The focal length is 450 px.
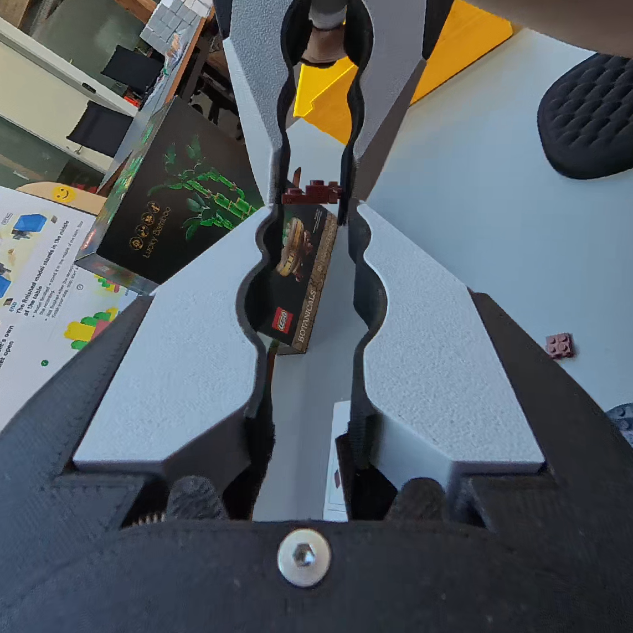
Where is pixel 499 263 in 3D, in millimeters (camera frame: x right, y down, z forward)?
(162, -51, 390)

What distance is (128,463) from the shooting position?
2.69 inches

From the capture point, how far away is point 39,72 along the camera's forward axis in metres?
4.506

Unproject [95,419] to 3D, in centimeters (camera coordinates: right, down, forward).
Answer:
(-3.5, 1.5, 7.4)

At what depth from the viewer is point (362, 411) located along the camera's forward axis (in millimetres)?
75

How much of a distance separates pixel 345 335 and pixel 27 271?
1.138ft

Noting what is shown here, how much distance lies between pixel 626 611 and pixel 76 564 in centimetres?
6.1

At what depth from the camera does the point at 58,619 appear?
5.1 centimetres

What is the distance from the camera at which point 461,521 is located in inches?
2.72

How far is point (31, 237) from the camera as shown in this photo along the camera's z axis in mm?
486

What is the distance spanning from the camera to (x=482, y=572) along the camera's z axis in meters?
0.054

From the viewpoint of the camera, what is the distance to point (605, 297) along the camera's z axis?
1.041ft

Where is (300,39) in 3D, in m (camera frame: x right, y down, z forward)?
(-0.006, -0.113, 0.164)

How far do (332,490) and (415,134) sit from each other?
1.387 feet

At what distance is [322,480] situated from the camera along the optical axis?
17.90 inches
